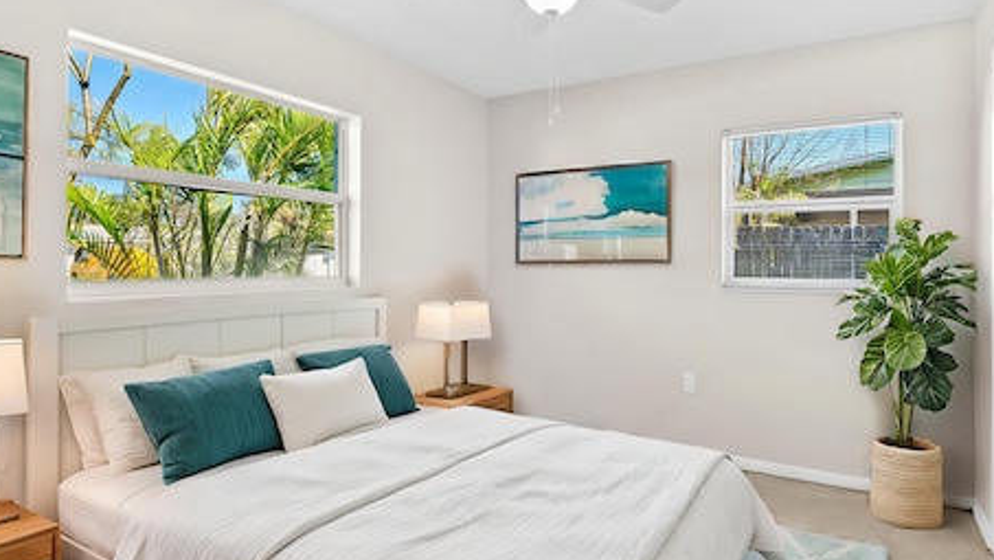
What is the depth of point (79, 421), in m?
2.369
